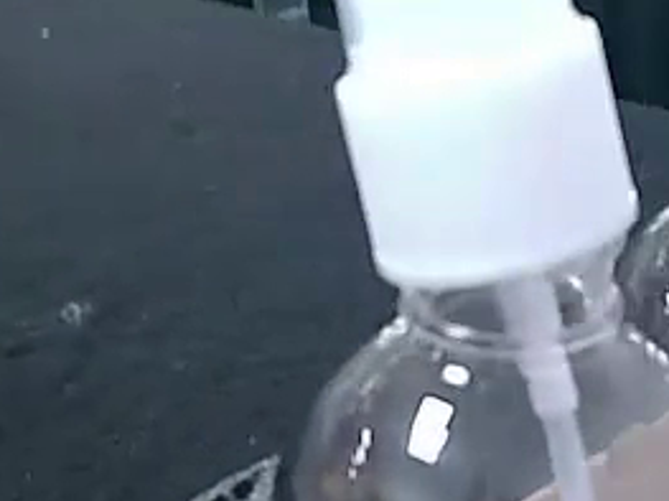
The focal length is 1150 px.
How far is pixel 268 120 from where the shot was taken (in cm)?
38.9

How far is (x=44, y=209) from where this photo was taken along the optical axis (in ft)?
1.152

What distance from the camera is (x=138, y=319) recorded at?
29.4cm

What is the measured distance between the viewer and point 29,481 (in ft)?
0.796
